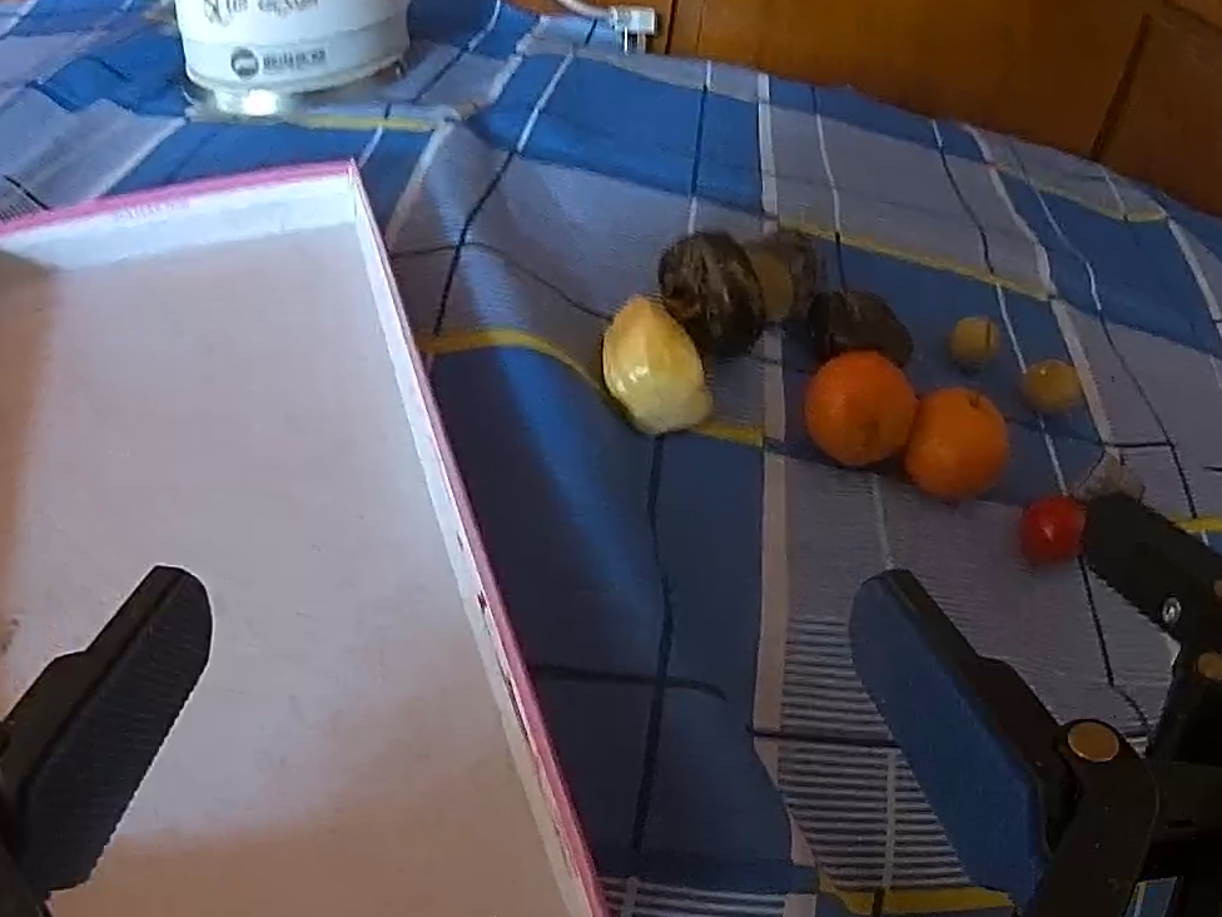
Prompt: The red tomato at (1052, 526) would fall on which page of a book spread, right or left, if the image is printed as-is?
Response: Right

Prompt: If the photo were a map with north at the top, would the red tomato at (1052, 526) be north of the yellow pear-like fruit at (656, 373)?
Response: No

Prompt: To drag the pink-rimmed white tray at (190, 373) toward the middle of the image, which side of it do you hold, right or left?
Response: Right

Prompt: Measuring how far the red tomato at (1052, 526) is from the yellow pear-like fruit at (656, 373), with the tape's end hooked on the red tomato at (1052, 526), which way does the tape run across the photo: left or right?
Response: Left

